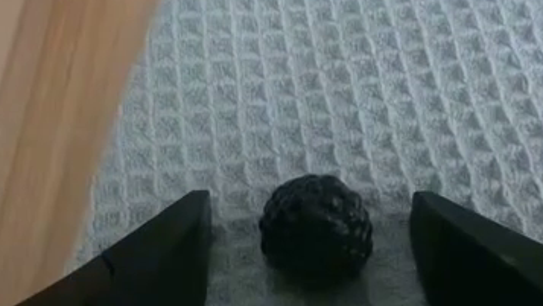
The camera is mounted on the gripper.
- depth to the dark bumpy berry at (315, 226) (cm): 9
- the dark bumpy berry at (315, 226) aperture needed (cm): 2
